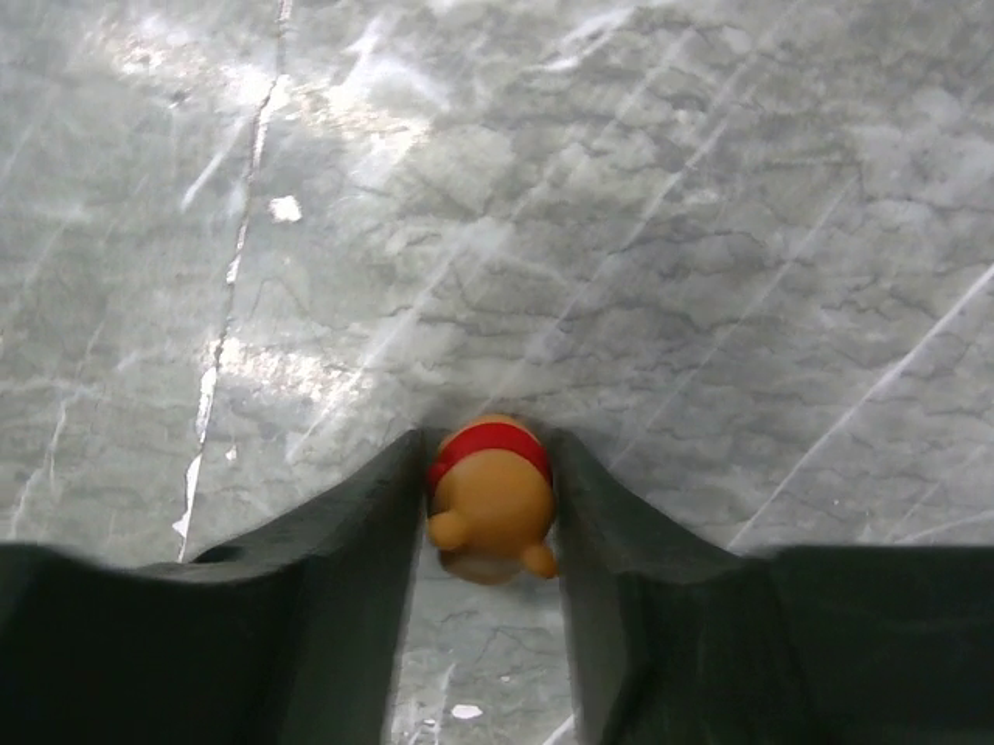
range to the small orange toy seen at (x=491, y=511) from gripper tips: 36 mm
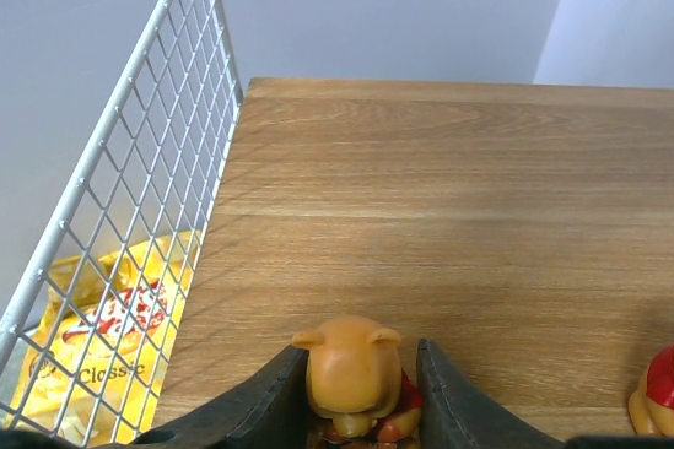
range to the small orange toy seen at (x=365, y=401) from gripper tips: 39 mm
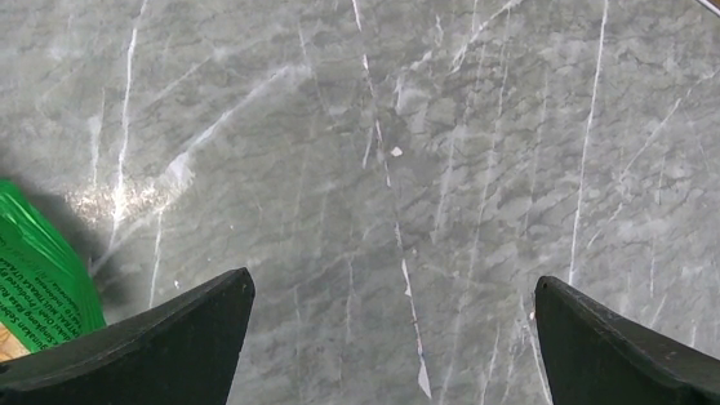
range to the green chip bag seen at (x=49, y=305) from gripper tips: 134 mm
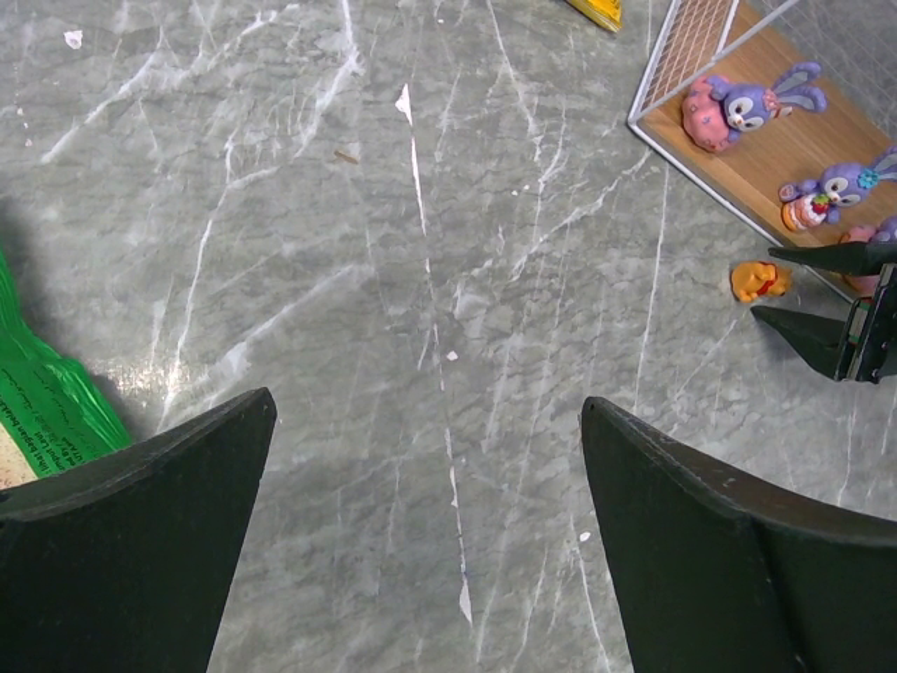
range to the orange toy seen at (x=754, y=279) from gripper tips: 367 mm
